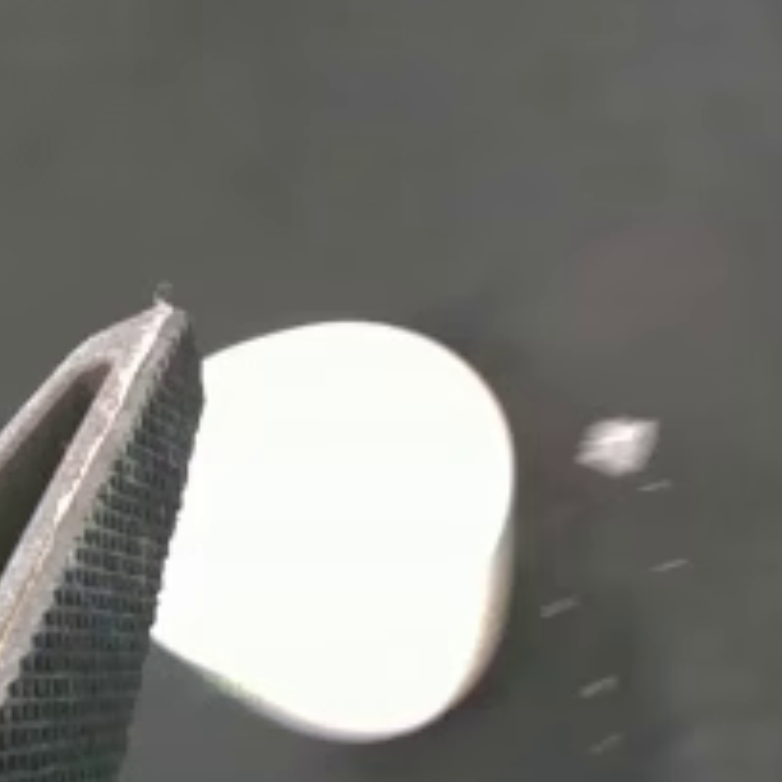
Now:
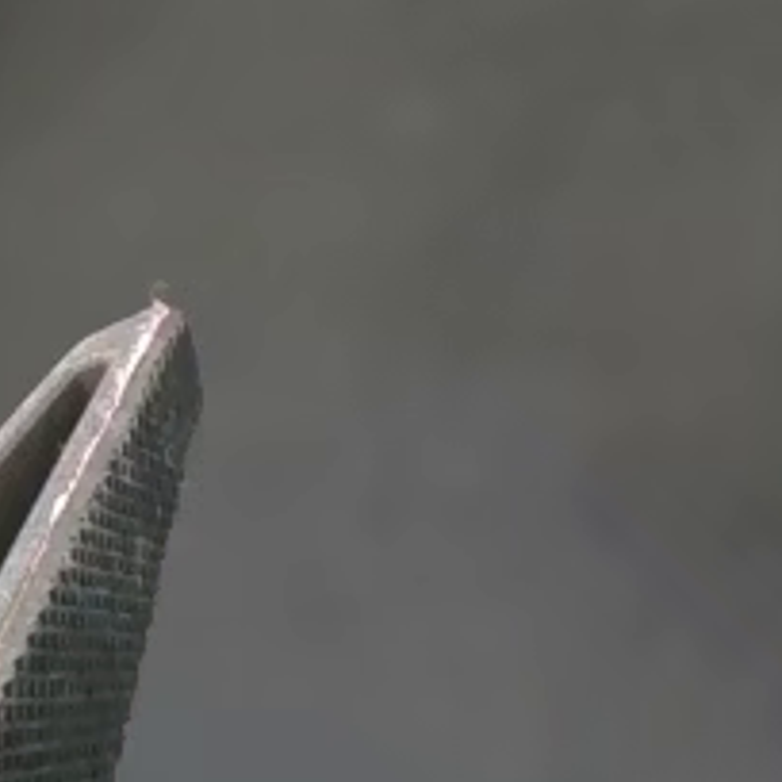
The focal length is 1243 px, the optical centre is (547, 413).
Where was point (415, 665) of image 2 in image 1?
out of view
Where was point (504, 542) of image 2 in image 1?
out of view
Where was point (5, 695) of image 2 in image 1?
on the gripper
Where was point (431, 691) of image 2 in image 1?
out of view
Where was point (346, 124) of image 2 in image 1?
out of view
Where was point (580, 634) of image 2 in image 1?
out of view
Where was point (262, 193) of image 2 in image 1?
out of view
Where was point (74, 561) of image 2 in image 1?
on the gripper
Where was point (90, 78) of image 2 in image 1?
out of view
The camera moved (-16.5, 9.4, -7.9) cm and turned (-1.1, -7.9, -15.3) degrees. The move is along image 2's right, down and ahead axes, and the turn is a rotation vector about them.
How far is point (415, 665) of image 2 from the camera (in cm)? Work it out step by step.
Match in image 1: out of view, so can't triangulate
Estimated depth: about 38.2 cm
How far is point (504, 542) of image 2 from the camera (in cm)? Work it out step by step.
Match in image 1: out of view, so can't triangulate
Estimated depth: about 40.0 cm
